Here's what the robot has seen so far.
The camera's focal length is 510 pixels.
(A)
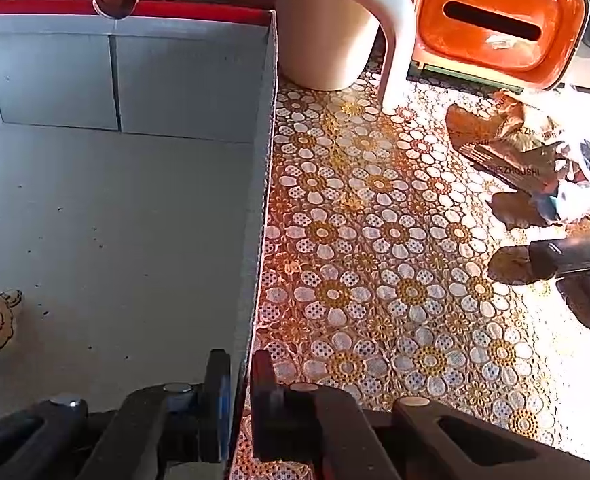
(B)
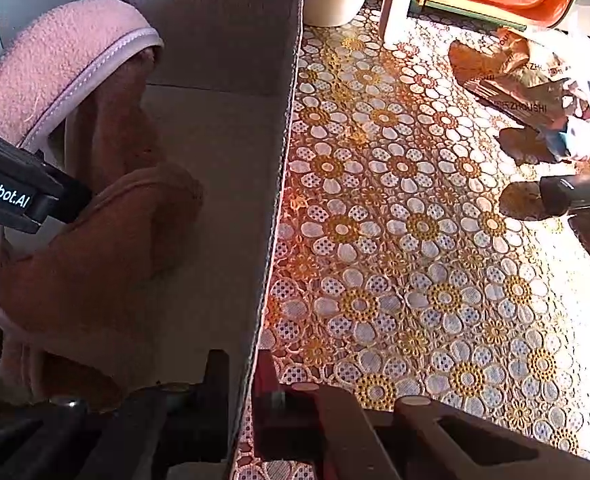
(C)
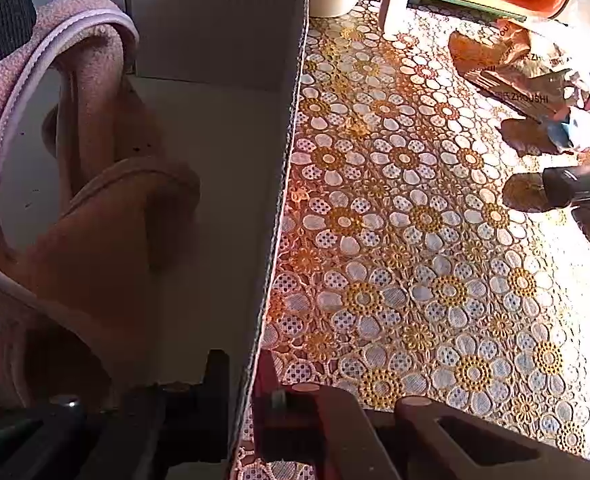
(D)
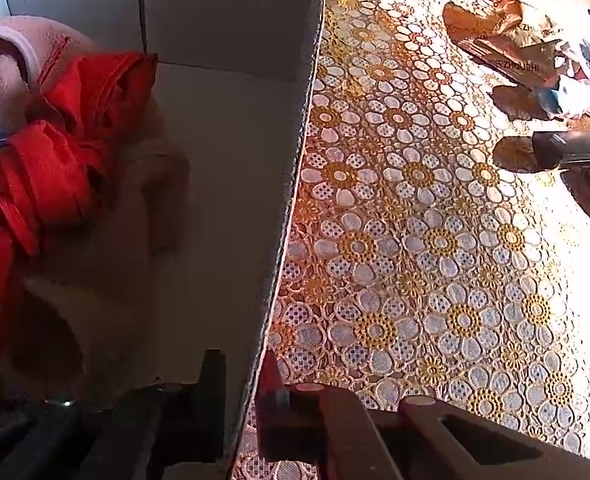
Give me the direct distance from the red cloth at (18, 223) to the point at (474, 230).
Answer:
0.235 metres
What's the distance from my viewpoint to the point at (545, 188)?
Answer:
I'd estimate 0.310 metres.
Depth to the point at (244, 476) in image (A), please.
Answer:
About 0.215 metres from the camera.
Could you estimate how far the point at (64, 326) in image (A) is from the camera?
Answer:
I'd estimate 0.242 metres.
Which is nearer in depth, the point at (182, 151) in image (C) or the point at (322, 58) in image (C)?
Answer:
The point at (182, 151) in image (C).
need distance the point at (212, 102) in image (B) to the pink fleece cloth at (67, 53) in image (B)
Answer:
Roughly 0.135 metres in a straight line.
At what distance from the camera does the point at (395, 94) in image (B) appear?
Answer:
Estimated at 0.361 metres.
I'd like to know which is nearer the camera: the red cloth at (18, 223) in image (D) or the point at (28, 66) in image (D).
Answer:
The nearer one is the red cloth at (18, 223) in image (D).
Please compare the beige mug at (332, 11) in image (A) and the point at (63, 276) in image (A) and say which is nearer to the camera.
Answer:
It's the point at (63, 276) in image (A).
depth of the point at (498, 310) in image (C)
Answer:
The depth is 0.259 metres.
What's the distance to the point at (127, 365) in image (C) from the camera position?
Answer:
It's about 0.192 metres away.
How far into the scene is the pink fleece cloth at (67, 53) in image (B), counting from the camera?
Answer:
It's about 0.189 metres away.
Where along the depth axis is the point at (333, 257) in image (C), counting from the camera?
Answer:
0.262 metres or so.
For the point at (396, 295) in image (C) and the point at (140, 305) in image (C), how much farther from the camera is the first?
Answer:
By about 0.052 metres.
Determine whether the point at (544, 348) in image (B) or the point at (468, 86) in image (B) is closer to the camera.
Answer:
The point at (544, 348) in image (B) sits closer.
